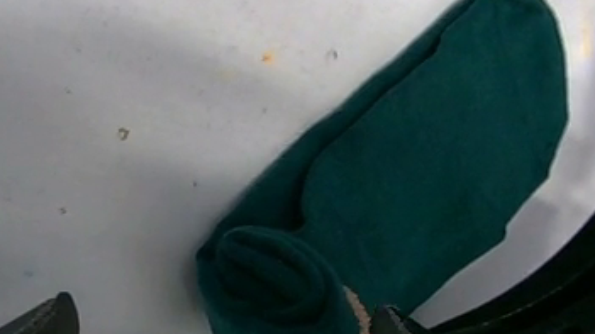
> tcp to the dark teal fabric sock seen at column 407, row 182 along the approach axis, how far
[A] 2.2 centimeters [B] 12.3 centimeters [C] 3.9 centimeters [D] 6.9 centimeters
[D] 6.9 centimeters
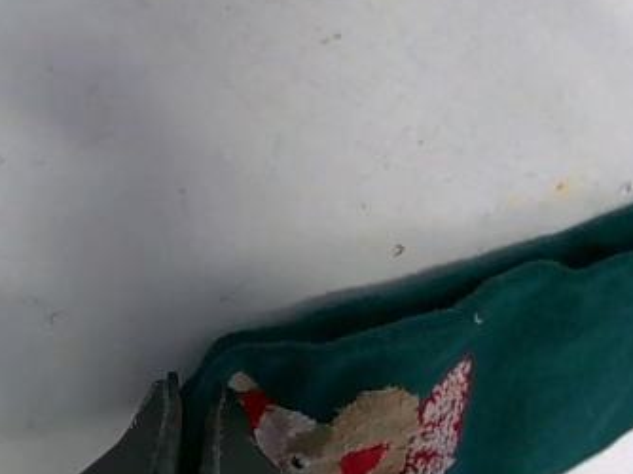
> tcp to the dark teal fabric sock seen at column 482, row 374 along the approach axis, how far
2.5 centimeters
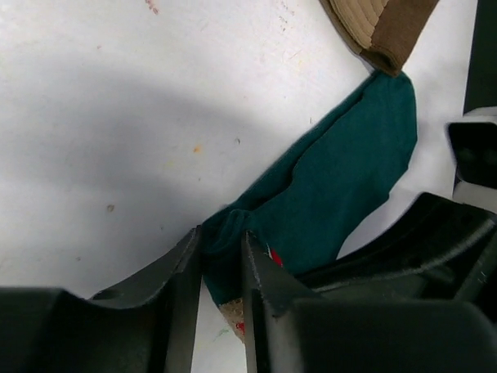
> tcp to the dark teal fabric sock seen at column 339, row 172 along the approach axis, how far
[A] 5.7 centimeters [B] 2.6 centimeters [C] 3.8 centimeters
[A] 5.7 centimeters
